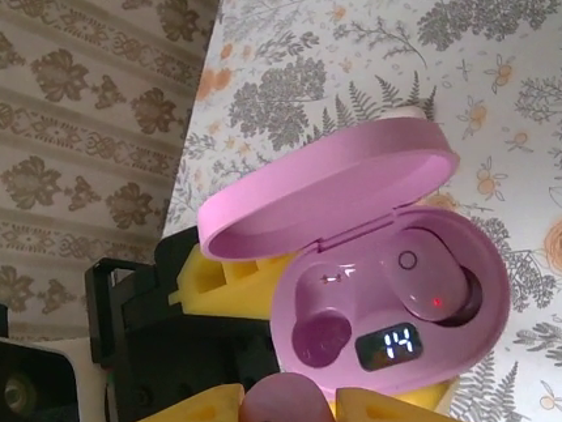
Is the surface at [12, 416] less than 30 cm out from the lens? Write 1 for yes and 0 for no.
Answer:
1
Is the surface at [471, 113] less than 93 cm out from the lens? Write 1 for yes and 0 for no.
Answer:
1
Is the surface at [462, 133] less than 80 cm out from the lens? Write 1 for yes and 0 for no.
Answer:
1
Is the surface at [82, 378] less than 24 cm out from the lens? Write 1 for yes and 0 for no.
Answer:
1
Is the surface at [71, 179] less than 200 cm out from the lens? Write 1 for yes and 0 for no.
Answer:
1
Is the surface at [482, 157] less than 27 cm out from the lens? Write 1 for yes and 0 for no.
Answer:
0
